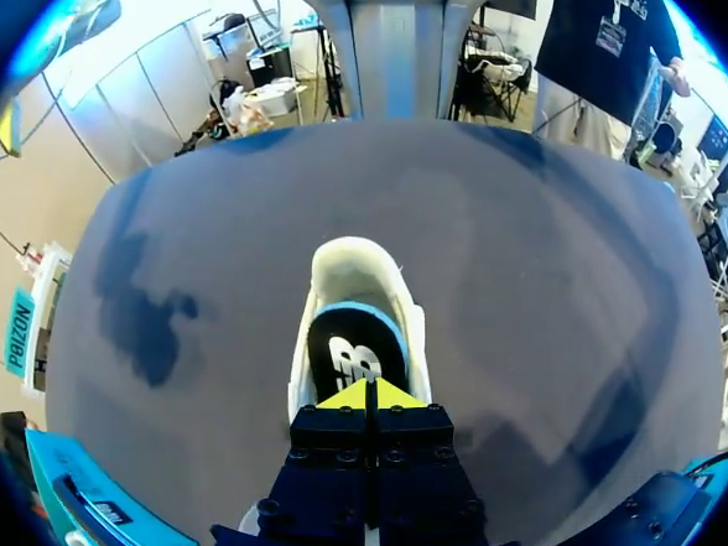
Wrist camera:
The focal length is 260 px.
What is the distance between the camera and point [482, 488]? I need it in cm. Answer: 15.2 cm
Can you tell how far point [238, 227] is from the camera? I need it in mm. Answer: 310 mm
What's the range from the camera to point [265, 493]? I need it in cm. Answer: 16.6 cm
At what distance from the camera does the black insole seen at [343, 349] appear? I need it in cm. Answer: 13.8 cm
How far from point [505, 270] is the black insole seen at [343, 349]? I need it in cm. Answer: 19.8 cm
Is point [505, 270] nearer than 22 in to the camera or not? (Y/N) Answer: Y
